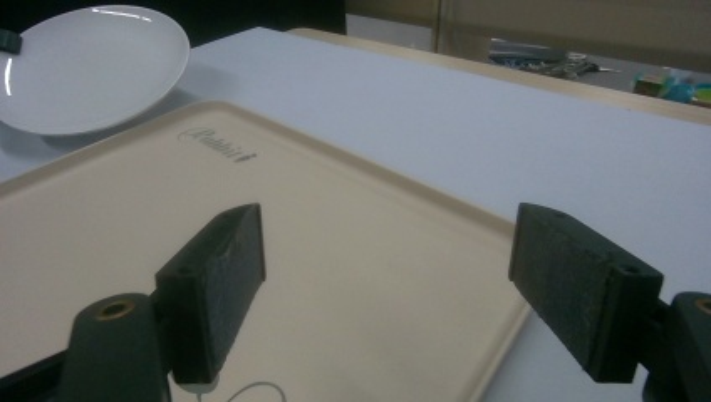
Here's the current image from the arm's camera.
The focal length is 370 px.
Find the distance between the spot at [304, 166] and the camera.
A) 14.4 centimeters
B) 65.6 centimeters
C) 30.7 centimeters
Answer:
C)
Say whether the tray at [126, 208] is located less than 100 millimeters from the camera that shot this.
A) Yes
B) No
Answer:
B)
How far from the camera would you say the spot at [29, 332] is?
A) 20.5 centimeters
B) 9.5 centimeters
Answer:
A)
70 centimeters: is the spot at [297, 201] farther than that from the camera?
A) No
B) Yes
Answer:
A)
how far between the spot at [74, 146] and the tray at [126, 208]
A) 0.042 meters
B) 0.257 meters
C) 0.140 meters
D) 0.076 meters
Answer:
C)
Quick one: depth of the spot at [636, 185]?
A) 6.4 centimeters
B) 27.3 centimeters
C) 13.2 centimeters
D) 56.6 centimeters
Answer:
B)
